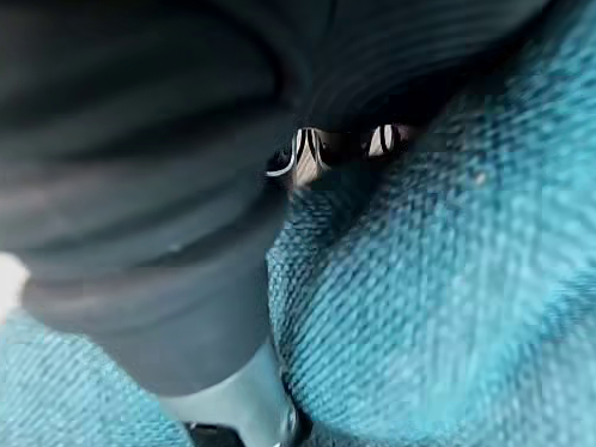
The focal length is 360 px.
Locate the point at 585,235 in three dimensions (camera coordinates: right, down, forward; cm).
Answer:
(5.4, 0.2, 6.7)

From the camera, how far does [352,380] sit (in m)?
0.076

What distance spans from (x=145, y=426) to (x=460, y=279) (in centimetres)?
8.0

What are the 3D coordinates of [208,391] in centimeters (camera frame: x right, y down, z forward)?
(-1.8, 3.3, 6.9)

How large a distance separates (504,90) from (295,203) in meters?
0.050

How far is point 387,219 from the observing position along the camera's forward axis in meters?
0.074

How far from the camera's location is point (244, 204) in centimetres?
5.6

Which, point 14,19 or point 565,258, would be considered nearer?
point 14,19

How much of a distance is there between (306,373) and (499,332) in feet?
0.138

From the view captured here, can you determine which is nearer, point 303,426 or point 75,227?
point 75,227

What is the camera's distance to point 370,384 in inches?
2.93

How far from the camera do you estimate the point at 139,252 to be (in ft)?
0.164

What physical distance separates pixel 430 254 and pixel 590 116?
3.5 cm

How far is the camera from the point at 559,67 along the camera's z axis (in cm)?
6.4

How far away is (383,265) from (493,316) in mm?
24

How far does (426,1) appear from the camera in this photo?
0.055 metres

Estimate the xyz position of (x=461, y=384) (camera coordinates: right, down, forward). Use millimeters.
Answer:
(34, 33, 72)

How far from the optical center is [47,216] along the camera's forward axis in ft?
0.144

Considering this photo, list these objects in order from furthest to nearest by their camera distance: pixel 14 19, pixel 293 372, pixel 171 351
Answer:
pixel 293 372 > pixel 171 351 > pixel 14 19

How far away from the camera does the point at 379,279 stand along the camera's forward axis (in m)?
0.073

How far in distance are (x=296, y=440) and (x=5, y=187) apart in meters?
0.081

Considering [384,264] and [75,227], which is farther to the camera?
[384,264]

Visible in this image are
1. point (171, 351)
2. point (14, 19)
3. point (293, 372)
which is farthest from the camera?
point (293, 372)
